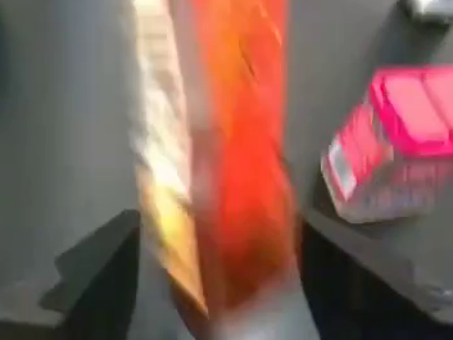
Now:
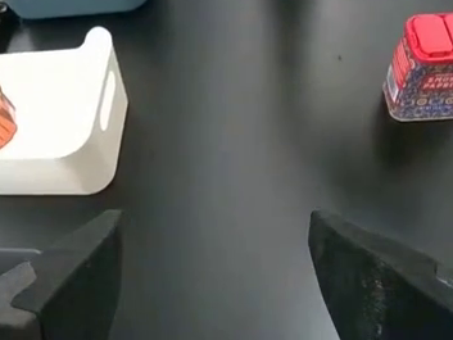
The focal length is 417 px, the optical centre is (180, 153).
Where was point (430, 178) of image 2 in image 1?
hidden
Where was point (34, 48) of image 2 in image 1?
out of view
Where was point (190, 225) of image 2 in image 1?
out of view
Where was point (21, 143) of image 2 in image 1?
out of view
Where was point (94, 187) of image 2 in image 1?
out of view
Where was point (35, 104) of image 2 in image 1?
out of view
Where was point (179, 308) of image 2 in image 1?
out of view
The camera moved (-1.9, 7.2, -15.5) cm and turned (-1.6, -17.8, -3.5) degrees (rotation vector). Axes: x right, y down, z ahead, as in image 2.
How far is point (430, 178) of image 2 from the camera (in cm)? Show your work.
In image 1: hidden, so can't triangulate
Depth ≈ 33.7 cm
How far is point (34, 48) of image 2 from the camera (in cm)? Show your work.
In image 1: out of view, so can't triangulate
Depth ≈ 50.0 cm
